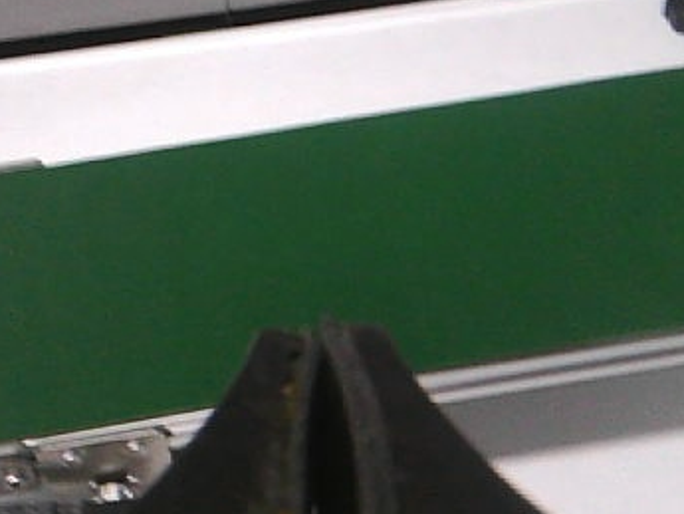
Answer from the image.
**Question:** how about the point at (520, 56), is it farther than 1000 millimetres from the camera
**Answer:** no

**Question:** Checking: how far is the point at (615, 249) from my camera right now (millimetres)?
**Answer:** 416 millimetres

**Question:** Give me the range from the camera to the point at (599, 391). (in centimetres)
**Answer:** 45.4 centimetres

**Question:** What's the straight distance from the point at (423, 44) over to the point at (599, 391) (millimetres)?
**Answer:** 267 millimetres

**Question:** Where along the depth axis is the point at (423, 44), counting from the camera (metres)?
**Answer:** 0.622 metres

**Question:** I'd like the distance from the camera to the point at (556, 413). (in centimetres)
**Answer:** 44.8 centimetres

